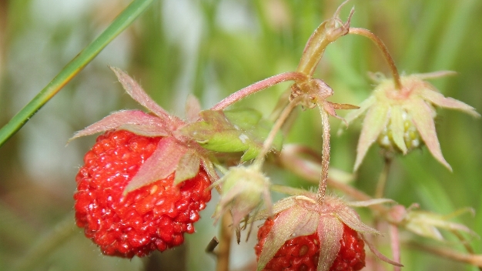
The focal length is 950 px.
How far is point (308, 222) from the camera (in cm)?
8.9
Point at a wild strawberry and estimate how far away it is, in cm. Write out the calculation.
Pixel: (142, 178)
Endpoints: (128, 257), (154, 102)
Apparent span = √((154 - 128)² + (257 - 102)²) = 157 px
True span ≈ 1.5 cm
Distance = focal length × true span / apparent span = 950 × 1.5 / 157 = 9.1 cm
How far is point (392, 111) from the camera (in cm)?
9.6
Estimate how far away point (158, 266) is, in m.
0.12
